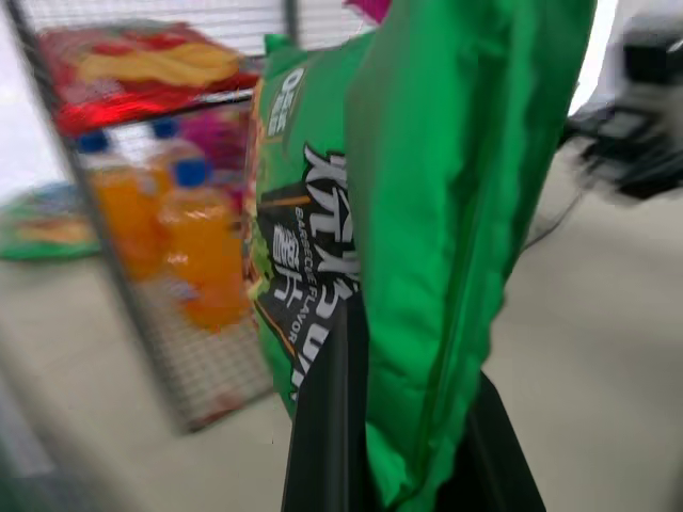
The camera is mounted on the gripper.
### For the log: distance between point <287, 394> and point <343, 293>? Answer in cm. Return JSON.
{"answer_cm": 4.3}

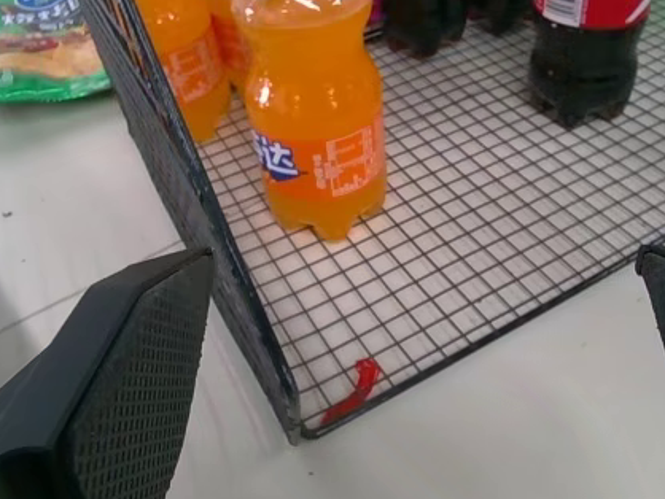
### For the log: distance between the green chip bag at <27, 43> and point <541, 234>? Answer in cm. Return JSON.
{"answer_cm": 36.5}

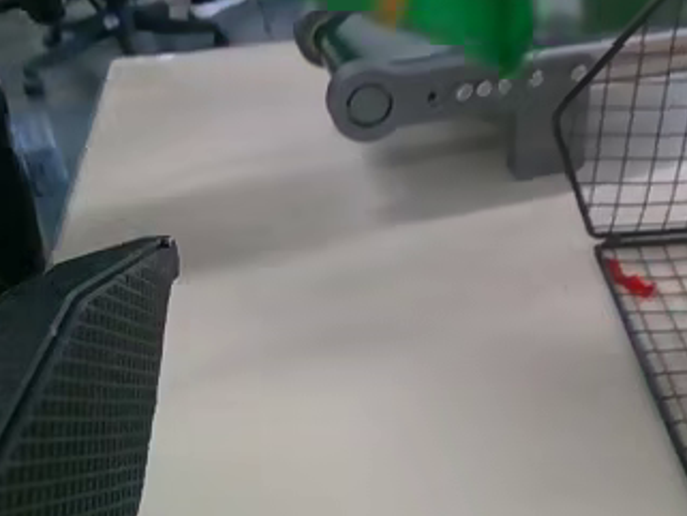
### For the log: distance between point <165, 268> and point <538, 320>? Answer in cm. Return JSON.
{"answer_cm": 27.8}

